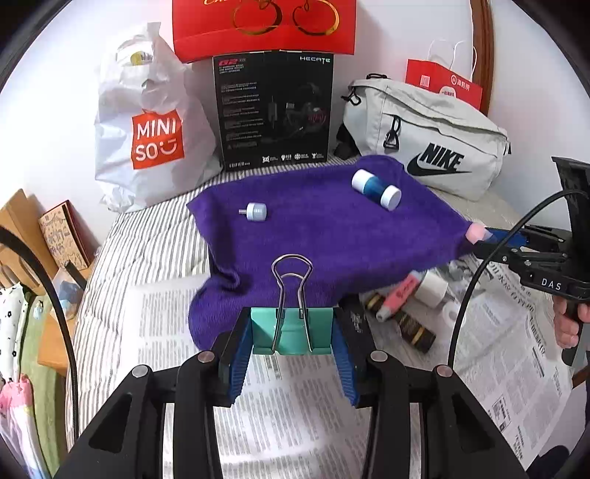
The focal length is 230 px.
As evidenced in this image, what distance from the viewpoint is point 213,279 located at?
0.19m

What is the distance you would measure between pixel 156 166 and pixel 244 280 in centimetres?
23.5

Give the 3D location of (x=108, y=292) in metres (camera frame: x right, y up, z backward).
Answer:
(-0.236, -0.046, -0.219)

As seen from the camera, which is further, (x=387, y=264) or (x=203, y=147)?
(x=203, y=147)

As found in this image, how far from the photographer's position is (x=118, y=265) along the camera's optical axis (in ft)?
0.82

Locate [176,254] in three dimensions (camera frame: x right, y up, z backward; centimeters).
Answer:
(-14.9, 0.3, -26.5)

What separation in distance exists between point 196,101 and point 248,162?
0.16 metres

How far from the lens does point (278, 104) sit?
336mm

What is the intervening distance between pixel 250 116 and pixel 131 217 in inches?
10.92

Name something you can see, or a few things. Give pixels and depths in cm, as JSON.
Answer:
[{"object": "white plastic bag", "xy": [147, 125], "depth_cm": 23.8}, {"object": "black box", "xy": [273, 110], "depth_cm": 34.2}]

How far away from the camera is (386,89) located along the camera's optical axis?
0.975 ft

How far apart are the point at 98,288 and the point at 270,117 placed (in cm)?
39.2

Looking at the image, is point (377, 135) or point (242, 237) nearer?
point (242, 237)

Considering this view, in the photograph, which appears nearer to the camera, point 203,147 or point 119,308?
point 119,308

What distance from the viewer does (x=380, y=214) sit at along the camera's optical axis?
305mm

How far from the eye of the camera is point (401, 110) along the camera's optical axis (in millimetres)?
318

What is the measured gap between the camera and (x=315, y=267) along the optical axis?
240mm

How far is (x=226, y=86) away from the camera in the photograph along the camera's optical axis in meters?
0.29
